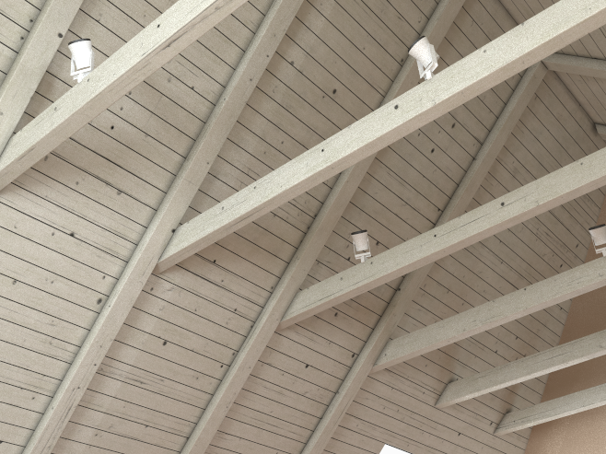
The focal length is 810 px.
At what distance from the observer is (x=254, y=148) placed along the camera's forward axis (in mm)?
2670

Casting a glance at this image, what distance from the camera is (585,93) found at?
140 inches

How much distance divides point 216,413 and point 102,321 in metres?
0.65

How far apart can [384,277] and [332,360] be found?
639 mm

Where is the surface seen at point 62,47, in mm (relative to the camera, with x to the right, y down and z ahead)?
(-638, -473, 2176)

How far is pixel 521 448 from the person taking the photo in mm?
4426

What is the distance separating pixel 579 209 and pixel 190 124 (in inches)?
87.7

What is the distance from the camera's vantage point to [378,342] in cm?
331

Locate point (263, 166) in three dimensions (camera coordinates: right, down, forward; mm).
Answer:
(-131, -198, 2715)

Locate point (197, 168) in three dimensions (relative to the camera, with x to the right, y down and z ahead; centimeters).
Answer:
(-32, -18, 251)

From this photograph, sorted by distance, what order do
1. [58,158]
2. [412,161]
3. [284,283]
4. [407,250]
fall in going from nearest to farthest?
[58,158], [407,250], [284,283], [412,161]

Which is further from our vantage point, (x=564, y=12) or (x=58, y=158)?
(x=58, y=158)

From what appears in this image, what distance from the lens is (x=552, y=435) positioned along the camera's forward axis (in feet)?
14.3

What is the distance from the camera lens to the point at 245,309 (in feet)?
9.39

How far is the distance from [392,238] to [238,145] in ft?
2.85

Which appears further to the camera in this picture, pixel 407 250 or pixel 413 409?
pixel 413 409

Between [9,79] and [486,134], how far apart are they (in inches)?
77.2

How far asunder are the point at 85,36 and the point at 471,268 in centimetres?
204

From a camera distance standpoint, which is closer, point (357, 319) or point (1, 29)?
point (1, 29)

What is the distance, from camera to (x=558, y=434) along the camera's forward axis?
14.3 ft

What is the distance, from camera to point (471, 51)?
3153mm

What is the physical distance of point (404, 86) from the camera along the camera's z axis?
9.64 feet

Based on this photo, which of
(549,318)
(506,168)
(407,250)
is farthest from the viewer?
(549,318)
